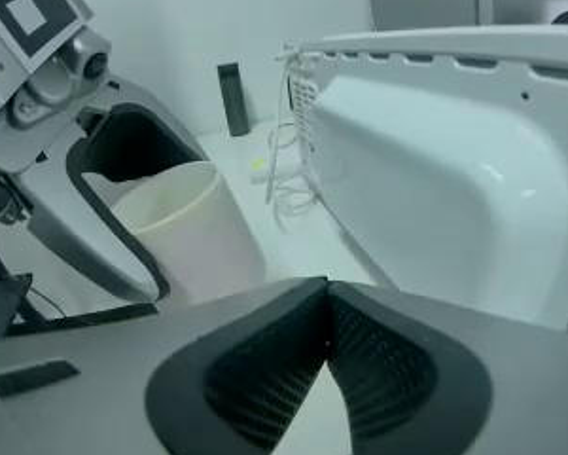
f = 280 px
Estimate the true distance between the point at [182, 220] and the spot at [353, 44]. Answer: about 19.2 centimetres
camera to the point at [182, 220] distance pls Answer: about 14.6 centimetres
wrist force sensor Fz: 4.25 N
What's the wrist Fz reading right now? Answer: Wrist Fz reads 4.25 N.
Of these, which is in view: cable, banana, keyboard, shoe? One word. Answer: Cable
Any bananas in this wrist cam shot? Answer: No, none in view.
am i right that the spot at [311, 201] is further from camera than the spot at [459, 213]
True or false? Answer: true
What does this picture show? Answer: A gray gripper with black ribbed pads is in the foreground, with a second gripper at a white cup on the left, a large white plastic bin on the right, and a white cable and a dark upright object behind.
